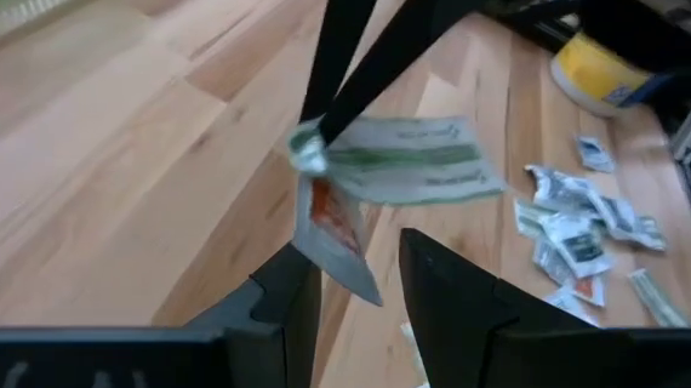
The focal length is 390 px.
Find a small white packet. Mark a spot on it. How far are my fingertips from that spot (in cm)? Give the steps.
Where the fingertips would meet: pixel (365, 249), depth ≈ 11.0 cm
Small white packet: pixel (570, 232), depth ≈ 31.3 cm
Ahead = object depth - fingertip depth = 31.3 - 11.0 = 20.3 cm
Right of the fingertips ≈ 18.4 cm
Down from the fingertips ≈ 2.3 cm
Distance = √(ahead² + right² + down²) = √(20.3² + 18.4² + 2.3²) = 27.5 cm
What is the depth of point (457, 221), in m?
0.289
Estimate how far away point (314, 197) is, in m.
0.091
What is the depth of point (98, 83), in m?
0.255
